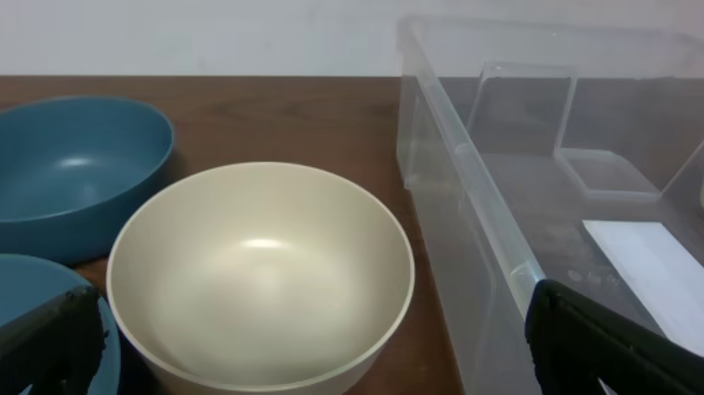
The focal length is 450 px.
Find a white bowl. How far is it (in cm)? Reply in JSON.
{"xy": [262, 258], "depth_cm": 32.9}
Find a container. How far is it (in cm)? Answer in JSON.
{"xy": [567, 120], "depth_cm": 45.2}
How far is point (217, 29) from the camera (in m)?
0.583
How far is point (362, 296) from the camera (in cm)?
29.2
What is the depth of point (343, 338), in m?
0.278
